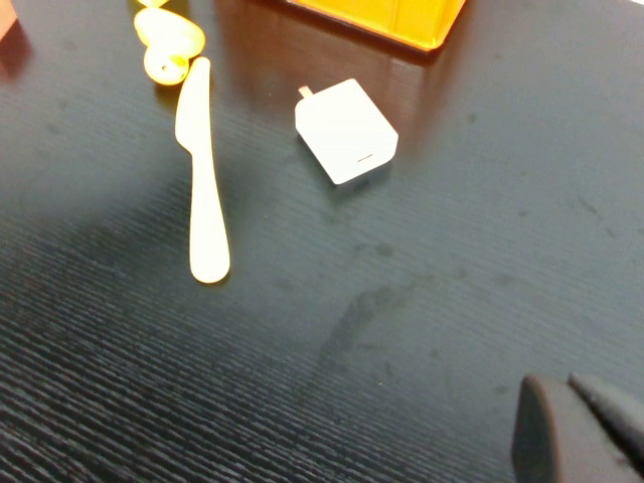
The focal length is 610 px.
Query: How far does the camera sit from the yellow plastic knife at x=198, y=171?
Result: 39.2cm
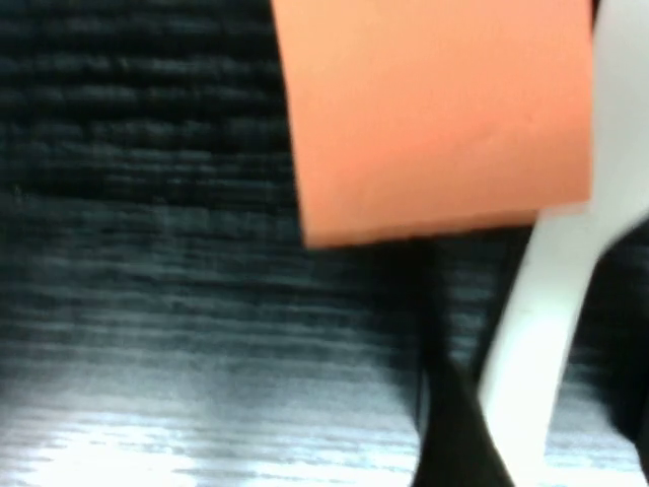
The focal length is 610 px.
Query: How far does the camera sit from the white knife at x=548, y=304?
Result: 12.0cm
